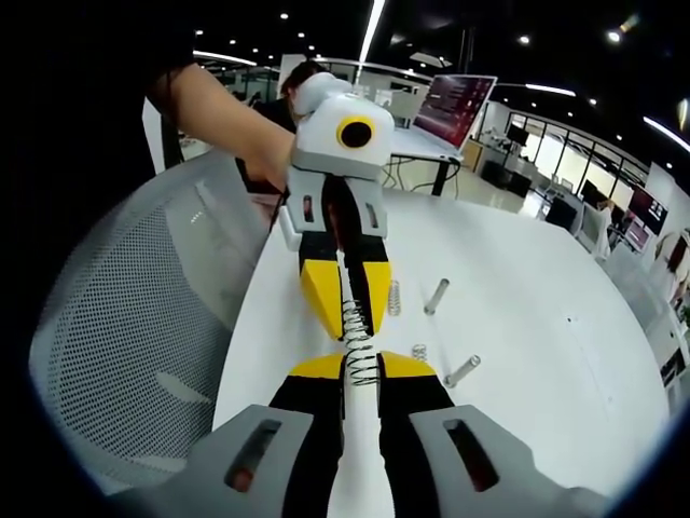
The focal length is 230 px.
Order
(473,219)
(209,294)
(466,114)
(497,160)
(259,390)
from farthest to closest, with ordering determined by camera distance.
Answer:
(497,160)
(473,219)
(466,114)
(209,294)
(259,390)

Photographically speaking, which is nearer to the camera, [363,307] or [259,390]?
[363,307]

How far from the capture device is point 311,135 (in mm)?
149

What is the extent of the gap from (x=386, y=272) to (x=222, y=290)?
0.22 metres

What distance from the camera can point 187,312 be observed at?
193mm

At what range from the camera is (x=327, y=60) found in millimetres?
4187

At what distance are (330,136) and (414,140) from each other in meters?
0.50

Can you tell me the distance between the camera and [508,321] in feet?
0.96

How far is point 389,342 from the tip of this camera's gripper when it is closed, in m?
0.14

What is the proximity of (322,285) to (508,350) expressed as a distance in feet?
0.94

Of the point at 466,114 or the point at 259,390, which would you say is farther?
the point at 466,114

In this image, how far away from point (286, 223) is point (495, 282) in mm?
383

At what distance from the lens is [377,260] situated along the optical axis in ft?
0.52

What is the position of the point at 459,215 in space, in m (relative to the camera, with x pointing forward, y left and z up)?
(0.579, -0.292, 0.109)

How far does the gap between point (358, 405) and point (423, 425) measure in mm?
169

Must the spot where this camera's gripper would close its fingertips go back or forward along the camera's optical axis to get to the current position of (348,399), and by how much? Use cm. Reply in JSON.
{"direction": "forward", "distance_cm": 6.4}

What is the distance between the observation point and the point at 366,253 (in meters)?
0.16

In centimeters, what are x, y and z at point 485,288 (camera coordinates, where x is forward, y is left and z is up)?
(34.9, -22.9, -5.9)

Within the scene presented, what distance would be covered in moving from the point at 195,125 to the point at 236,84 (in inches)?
231.70

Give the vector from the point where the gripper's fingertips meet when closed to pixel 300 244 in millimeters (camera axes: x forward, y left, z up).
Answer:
(24, 40, 69)

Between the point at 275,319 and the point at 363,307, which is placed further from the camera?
the point at 275,319

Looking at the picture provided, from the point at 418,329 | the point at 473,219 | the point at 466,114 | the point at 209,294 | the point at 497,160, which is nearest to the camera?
the point at 209,294

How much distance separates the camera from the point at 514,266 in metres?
0.42

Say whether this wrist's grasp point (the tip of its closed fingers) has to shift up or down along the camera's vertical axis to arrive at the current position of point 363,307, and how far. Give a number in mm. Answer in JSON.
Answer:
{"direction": "up", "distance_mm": 29}

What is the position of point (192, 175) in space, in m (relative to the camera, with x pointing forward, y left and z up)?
(0.228, 0.209, 0.102)

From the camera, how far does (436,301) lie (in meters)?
0.28

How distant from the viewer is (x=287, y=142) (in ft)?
0.69
